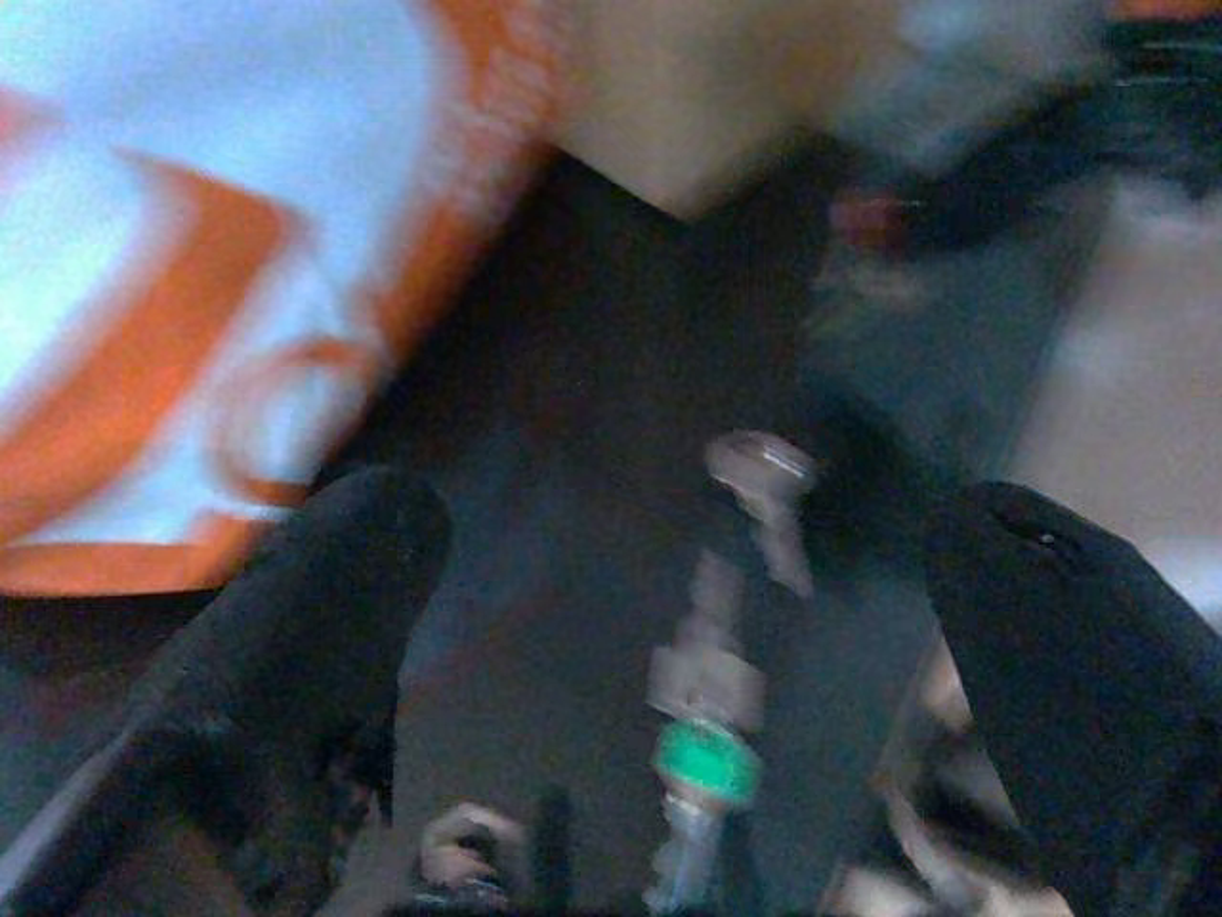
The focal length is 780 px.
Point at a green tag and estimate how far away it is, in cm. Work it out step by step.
Location: (701, 755)
Endpoints: (661, 739), (758, 780)
Apparent size = sqrt((758 - 661)**2 + (780 - 739)**2) = 105 px
Actual size ~ 2.9 cm
Distance from the camera = focal length * actual size / apparent size = 780 * 2.9 / 105 = 21.5 cm
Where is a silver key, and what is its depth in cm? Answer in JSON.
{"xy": [766, 469], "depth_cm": 26.6}
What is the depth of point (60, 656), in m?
0.24
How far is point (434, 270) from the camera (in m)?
0.25
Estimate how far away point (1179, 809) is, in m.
0.06
